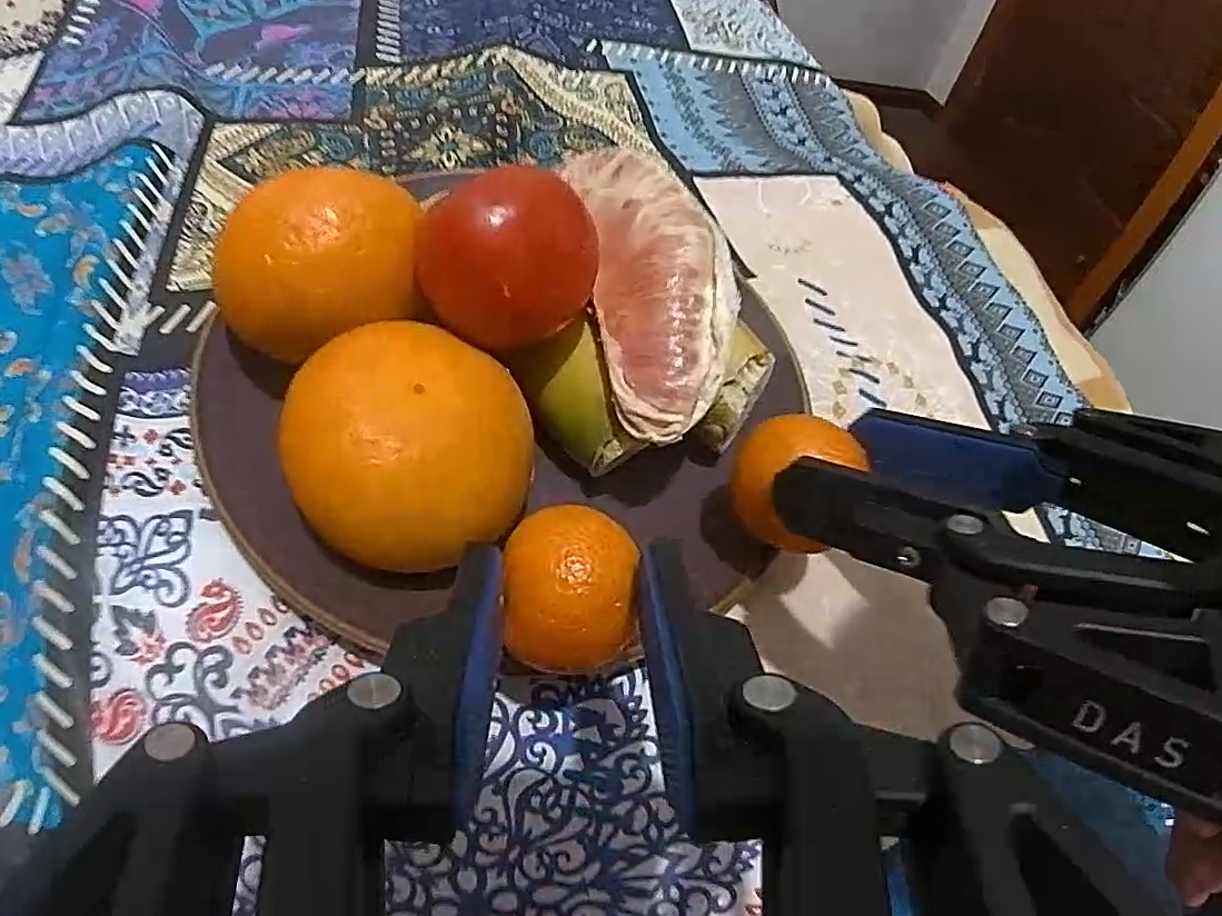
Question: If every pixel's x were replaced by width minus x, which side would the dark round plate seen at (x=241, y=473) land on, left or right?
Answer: right

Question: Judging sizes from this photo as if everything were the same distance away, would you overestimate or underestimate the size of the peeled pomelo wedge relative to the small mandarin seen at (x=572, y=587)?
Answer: underestimate

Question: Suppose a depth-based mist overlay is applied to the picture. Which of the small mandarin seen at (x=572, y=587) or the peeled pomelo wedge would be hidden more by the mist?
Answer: the peeled pomelo wedge

